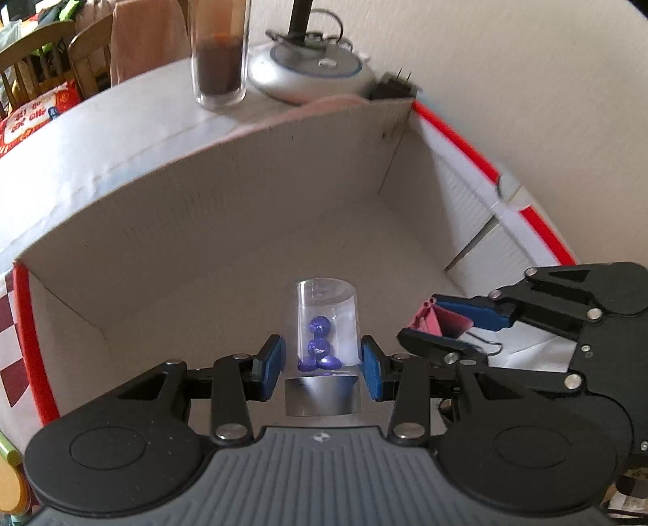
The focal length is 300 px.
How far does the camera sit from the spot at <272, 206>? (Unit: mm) Looks like 207 mm.
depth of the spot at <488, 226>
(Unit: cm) Close to 19.3 cm.
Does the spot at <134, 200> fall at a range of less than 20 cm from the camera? Yes
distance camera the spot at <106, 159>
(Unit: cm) Depth: 24.7 cm.
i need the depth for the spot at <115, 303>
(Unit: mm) 168 mm from the camera.
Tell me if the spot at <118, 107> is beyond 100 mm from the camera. Yes
